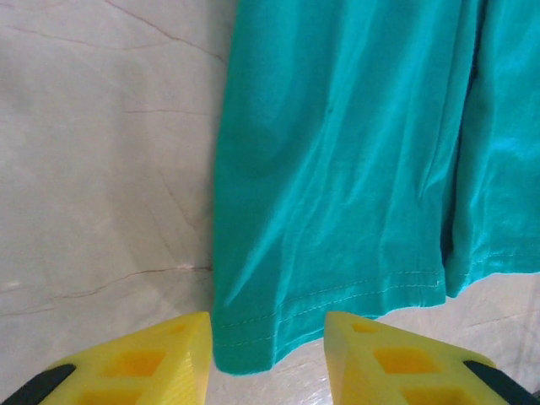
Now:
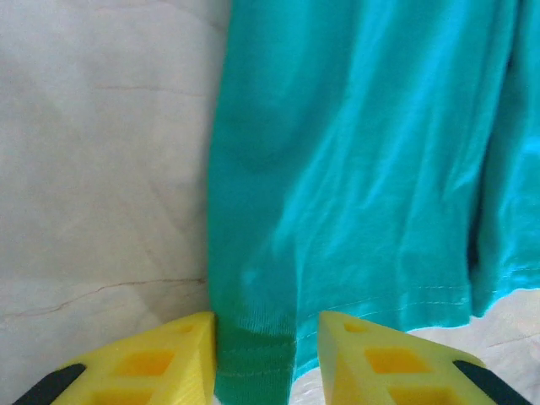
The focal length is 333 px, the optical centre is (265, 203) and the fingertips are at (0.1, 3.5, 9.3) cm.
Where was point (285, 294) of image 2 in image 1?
[278, 280]
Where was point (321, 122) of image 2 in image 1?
[307, 134]
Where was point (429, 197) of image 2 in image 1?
[405, 194]
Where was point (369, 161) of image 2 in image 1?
[351, 164]
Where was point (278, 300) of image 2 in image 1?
[271, 286]
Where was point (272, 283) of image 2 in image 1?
[267, 271]
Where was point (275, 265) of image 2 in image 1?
[270, 255]
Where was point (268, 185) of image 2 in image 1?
[263, 188]
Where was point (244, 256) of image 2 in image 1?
[244, 249]
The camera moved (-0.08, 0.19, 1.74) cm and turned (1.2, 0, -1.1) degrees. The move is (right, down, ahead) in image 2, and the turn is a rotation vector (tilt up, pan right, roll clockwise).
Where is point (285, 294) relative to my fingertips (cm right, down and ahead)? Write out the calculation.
In image 1: (278, 280)
Lens distortion: small
Without the rotation = (278, 280) rotated by (-1.2, 0, 1.1) degrees = (277, 288)
Shift in x = 277 - 285 = -8 px, too small to triangulate
Estimated depth ~ 9.1 cm
Right of the camera = (x - centre x) * depth / focal length = (285 - 265) * 9.1 / 333 = 0.5 cm
Down from the camera = (y - centre y) * depth / focal length = (294 - 203) * 9.1 / 333 = 2.5 cm
Offset = (right, down, depth) - fingertips = (0.5, 2.5, 9.1) - (0.1, 3.5, 9.3) = (0.4, -1.0, -0.2) cm
Would the fingertips close on that exact spot? yes
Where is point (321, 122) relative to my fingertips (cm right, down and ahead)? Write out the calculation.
In image 1: (307, 134)
Lens distortion: small
Without the rotation = (307, 134) rotated by (-1.2, 0, 1.1) degrees = (308, 142)
Shift in y = 142 - 122 = 20 px
Pixels from centre = 142 - 203 = -61 px
Depth = (focal length * move down - pixels from centre * move ahead) / shift = (333 * 0.19 - (-61) * 1.74) / 20 = (63.27 - (-106.14)) / 20 = 169.41 / 20 = 8.5 cm
Right of the camera = (x - centre x) * depth / focal length = (321 - 265) * 8.5 / 333 = 1.4 cm
Down from the camera = (y - centre y) * depth / focal length = (122 - 203) * 8.5 / 333 = -2.1 cm
Offset = (right, down, depth) - fingertips = (1.4, -2.1, 8.5) - (0.1, 3.5, 9.3) = (1.3, -5.6, -0.8) cm
Would the fingertips close on that exact spot? no
